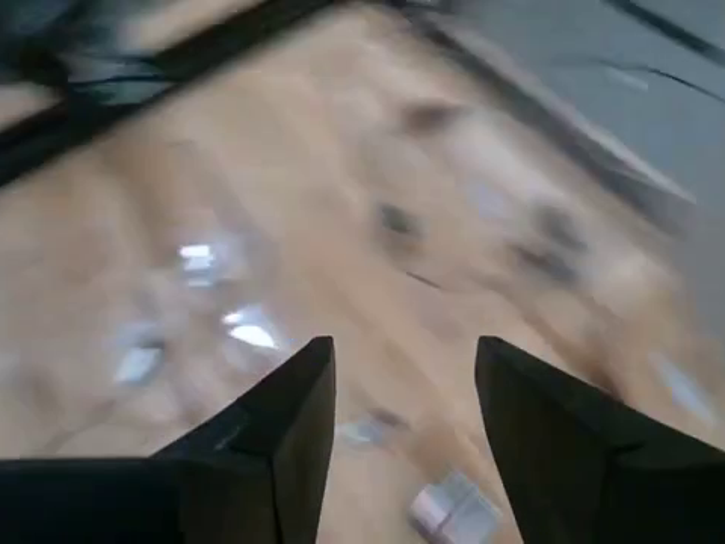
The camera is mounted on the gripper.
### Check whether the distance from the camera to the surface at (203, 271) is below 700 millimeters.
yep

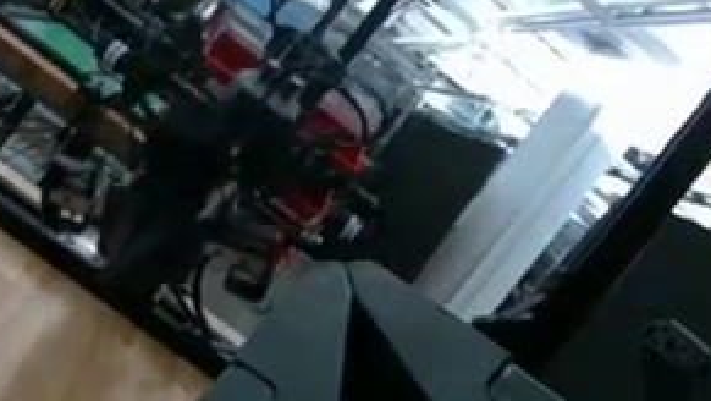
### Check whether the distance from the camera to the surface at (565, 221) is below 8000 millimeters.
yep

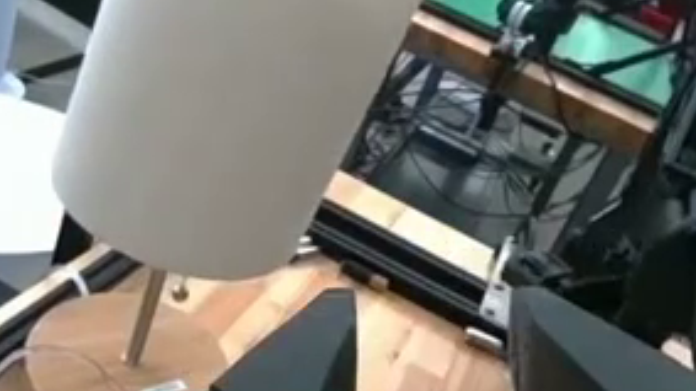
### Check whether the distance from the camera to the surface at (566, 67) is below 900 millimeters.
nope

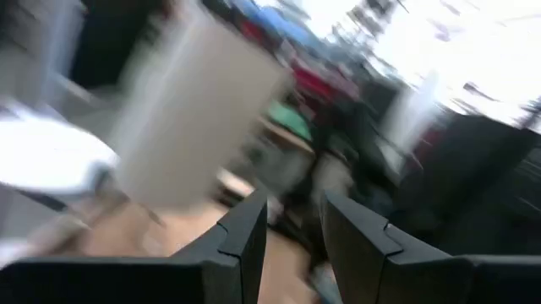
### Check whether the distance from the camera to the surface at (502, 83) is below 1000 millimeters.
nope

